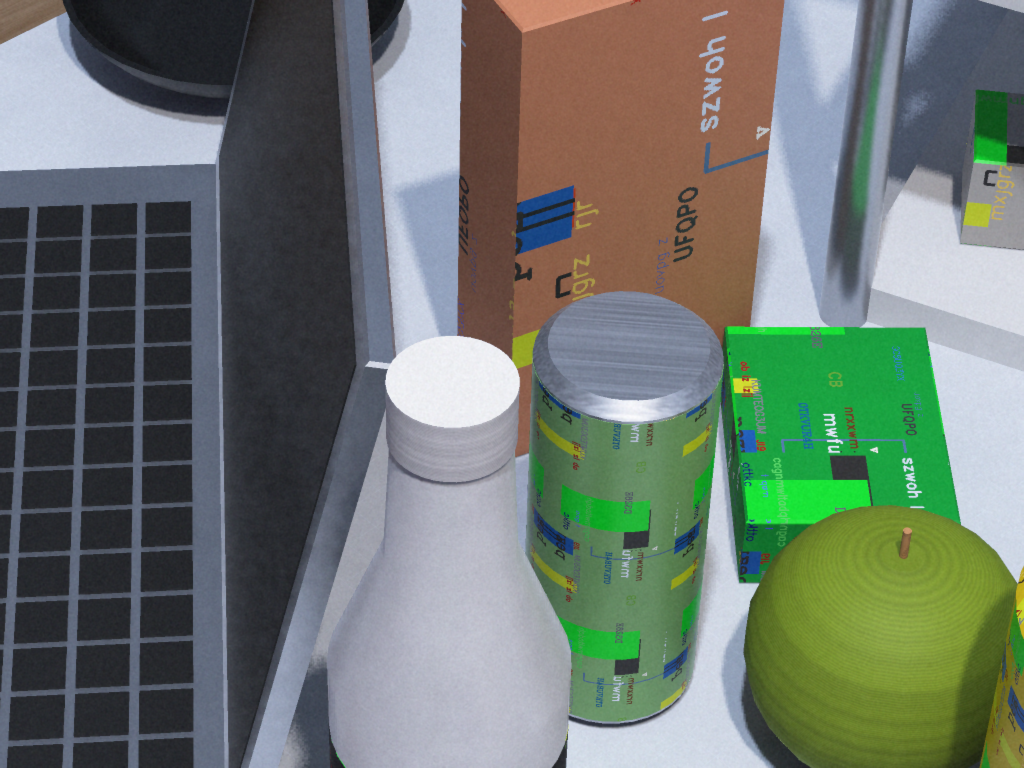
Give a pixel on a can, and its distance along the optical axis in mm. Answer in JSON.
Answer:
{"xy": [623, 493], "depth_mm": 805}

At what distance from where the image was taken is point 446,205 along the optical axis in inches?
41.52

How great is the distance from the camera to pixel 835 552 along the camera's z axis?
0.83 meters

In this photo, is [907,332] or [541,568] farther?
[907,332]

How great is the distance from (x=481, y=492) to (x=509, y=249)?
0.26m

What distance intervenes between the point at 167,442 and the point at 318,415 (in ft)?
0.64

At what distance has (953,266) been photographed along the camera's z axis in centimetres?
101.2

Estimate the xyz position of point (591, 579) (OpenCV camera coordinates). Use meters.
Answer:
(0.023, 0.056, 0.831)

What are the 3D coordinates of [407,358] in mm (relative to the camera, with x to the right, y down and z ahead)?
(-24, -6, 654)

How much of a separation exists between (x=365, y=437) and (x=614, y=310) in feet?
0.39

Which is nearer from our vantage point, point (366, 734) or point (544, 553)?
point (366, 734)

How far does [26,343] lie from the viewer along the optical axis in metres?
0.98

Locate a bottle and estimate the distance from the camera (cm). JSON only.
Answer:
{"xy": [450, 587], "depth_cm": 67.2}

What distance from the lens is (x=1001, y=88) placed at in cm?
108.7

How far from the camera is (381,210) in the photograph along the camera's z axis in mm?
747

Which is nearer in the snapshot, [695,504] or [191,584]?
[695,504]

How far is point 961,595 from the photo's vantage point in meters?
0.82

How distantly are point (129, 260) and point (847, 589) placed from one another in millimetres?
313

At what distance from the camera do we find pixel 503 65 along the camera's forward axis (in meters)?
0.86
